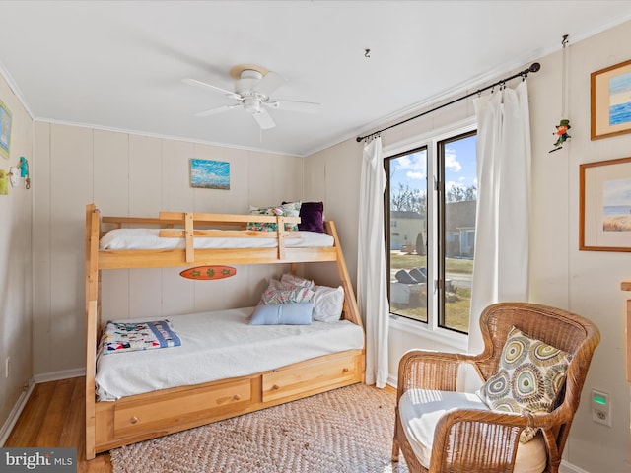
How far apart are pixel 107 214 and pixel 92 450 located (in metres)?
2.14

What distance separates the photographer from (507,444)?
1.45m

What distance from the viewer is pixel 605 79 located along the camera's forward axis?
1.78m

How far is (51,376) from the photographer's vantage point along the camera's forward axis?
10.7 ft

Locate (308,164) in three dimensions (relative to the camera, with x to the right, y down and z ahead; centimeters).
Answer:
(-9, -92, 447)

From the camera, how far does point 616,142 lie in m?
1.75

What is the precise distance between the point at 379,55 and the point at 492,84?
0.81 meters

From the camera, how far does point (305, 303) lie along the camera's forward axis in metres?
3.34

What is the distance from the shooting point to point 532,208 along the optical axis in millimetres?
2088

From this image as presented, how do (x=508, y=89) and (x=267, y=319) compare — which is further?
(x=267, y=319)

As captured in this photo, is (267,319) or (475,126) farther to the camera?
(267,319)

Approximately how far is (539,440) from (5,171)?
3.44 metres

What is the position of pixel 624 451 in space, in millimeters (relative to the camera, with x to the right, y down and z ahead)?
(1490, 1038, 1697)

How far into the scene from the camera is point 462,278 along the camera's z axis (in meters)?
2.65

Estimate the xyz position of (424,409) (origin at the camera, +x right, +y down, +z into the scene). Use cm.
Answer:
(56, 88, 180)

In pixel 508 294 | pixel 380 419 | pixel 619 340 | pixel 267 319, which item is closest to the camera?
pixel 619 340

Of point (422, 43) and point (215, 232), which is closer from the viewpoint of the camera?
point (422, 43)

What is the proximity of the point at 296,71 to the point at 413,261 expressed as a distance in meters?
1.79

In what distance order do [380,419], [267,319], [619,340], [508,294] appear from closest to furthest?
[619,340], [508,294], [380,419], [267,319]

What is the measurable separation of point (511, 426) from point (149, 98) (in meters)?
3.04

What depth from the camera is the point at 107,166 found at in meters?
3.48

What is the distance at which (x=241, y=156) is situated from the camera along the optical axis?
4172mm

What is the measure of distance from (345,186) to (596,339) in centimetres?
260
